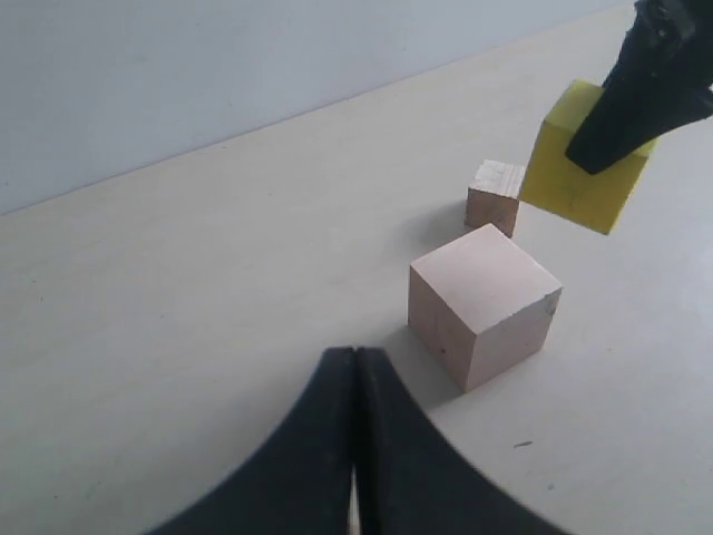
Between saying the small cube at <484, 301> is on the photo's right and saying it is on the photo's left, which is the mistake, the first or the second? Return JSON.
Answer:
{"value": "the second"}
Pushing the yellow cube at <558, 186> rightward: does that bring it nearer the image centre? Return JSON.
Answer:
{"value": "no"}
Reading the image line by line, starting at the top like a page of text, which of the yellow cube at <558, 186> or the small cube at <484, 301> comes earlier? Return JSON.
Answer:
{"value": "the yellow cube"}
